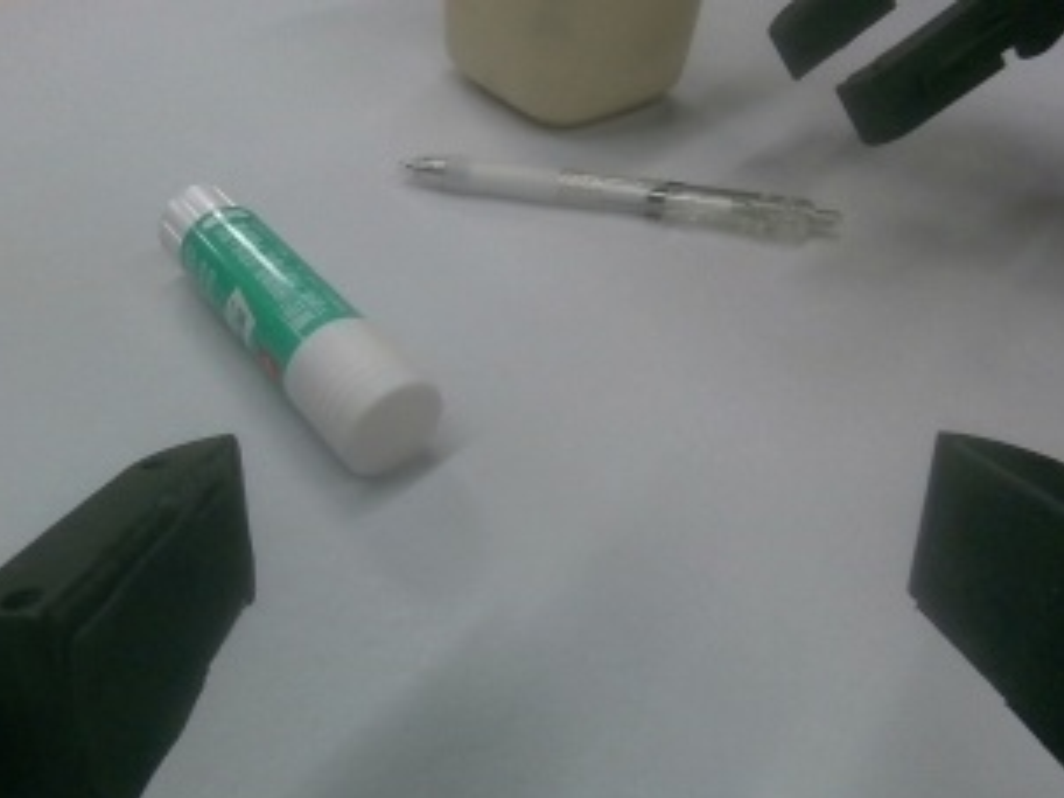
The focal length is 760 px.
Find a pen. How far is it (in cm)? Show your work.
Location: (768, 218)
Edge pixels: (406, 170), (833, 225)
Span in pixels = √((833 - 406)² + (225 - 170)²) = 431 px
Physical span ≈ 15.0 cm
Depth = focal length · physical span / span in pixels = 760 · 15.0 / 431 = 26.5 cm
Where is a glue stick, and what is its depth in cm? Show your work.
Location: (365, 400)
Edge pixels: (259, 363), (331, 291)
Span in pixels = √((331 - 259)² + (363 - 291)²) = 102 px
Physical span ≈ 2.3 cm
Depth = focal length · physical span / span in pixels = 760 · 2.3 / 102 = 17.1 cm
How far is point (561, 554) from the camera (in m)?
0.16
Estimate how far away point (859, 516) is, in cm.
17.6
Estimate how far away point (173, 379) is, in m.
0.19
